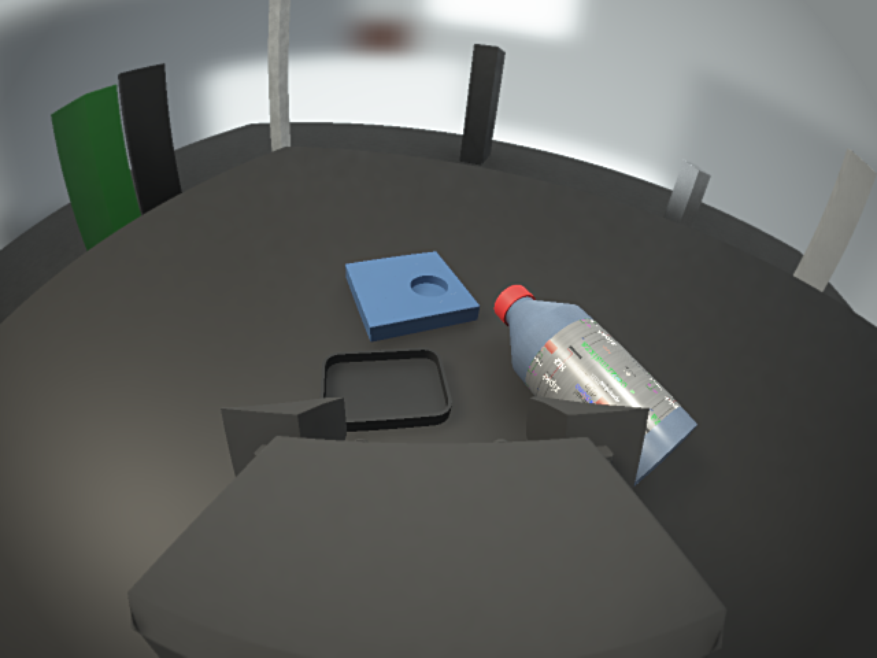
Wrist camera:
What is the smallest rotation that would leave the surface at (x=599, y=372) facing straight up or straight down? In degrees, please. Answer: 29°
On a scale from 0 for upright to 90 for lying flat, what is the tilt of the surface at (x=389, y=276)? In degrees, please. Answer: 90°
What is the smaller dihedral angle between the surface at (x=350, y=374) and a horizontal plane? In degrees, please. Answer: 0°
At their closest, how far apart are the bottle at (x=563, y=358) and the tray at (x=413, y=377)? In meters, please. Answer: 0.045 m
